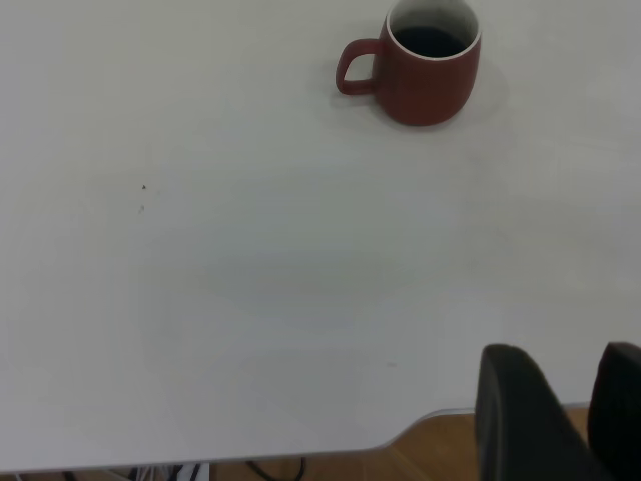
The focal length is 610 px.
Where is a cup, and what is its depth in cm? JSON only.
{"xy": [426, 65], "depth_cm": 50.0}
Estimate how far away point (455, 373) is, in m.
0.478
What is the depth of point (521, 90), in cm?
59.8
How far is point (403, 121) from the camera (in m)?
0.577
